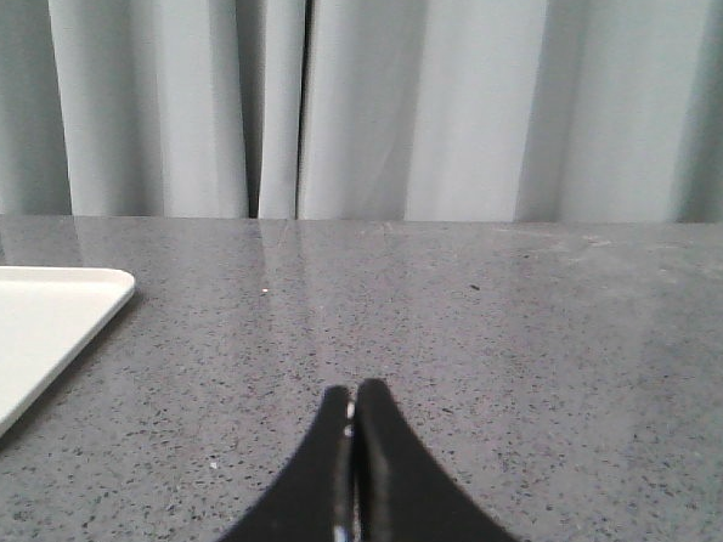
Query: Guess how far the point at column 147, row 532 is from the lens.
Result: 23.0 centimeters
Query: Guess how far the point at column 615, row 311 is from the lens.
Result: 43.8 centimeters
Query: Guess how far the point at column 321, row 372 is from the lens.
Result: 34.5 centimeters
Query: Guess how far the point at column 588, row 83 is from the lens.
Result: 64.9 centimeters
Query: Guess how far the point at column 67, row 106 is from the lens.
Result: 60.8 centimeters
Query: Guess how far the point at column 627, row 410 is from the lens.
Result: 31.7 centimeters
